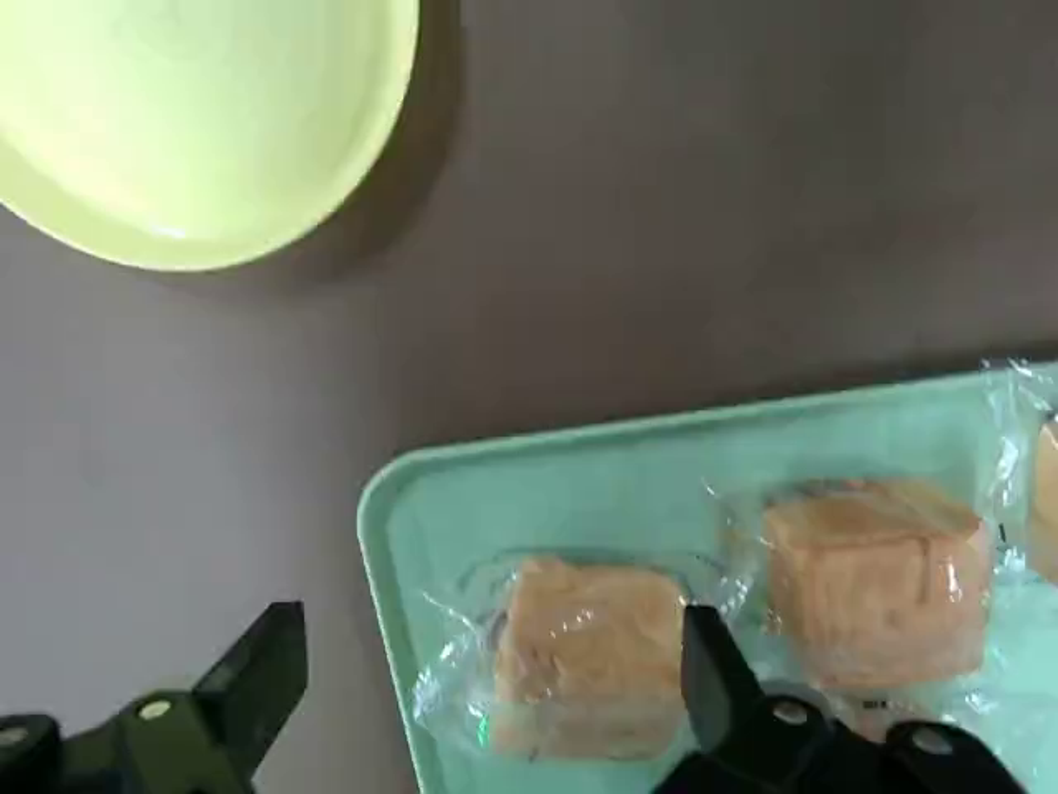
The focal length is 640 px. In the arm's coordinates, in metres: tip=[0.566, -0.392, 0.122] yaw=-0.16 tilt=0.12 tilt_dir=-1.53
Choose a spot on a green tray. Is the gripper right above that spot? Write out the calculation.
Green tray: at (619, 487)
Where the gripper would land: (510, 456)
Gap right in the picture: about 0.047 m
Gap up in the picture: about -0.015 m
Picture right, in the arm's axes = (cos(yaw), sin(yaw)) = (cos(-0.16), sin(-0.16)) = (0.987, -0.159)
Picture up, in the arm's axes = (-sin(yaw), cos(yaw)) = (0.159, 0.987)
Move = gap right * picture right + gap up * picture up = 0.047 * (0.987, -0.159) + (-0.015) * (0.159, 0.987) = (0.044, -0.022) m
Target = tip + move = (0.566, -0.392) + (0.044, -0.022) = (0.610, -0.414) m
Distance to move = sqrt(0.044^2 + (-0.022)^2) = 0.049 m
Lined up (within 0.02 m)? 0.049 >= 0.02, so no
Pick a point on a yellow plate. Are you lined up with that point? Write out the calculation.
Yellow plate: at (182, 133)
Where the gripper would land: (510, 456)
Gap right in the picture: about -0.122 m
Gap up in the picture: about 0.131 m
Picture right, in the arm's axes = (cos(yaw), sin(yaw)) = (cos(-0.16), sin(-0.16)) = (0.987, -0.159)
Picture up, in the arm's axes = (-sin(yaw), cos(yaw)) = (0.159, 0.987)
Move = gap right * picture right + gap up * picture up = -0.122 * (0.987, -0.159) + 0.131 * (0.159, 0.987) = (-0.100, 0.149) m
Target = tip + move = (0.566, -0.392) + (-0.100, 0.149) = (0.466, -0.243) m
Distance to move = sqrt((-0.100)^2 + 0.149^2) = 0.179 m
Lined up (within 0.02 m)? 0.179 >= 0.02, so no
